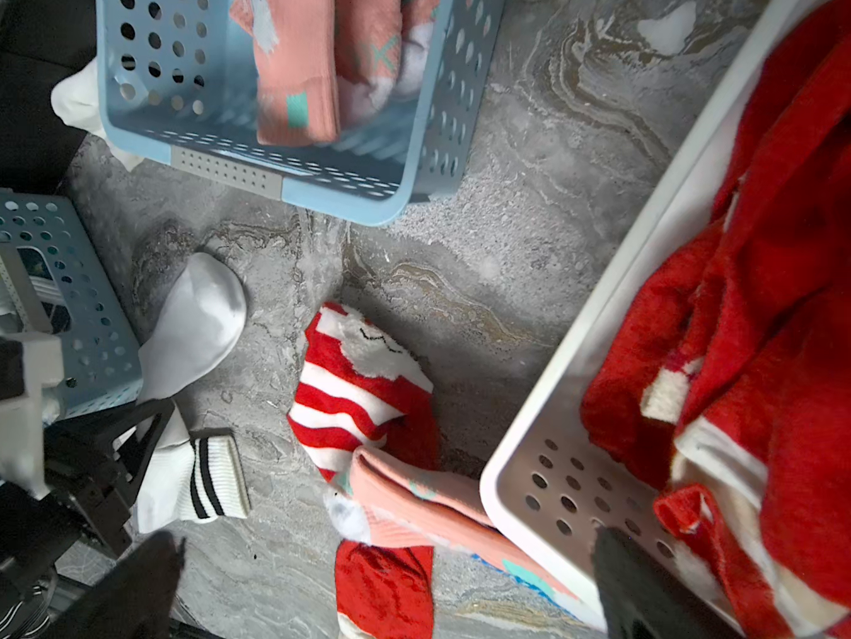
hey which is nearer the gripper tips, the red striped sock at x=361, y=389 or the pink sock at x=414, y=507?
1: the pink sock 2: the red striped sock
1
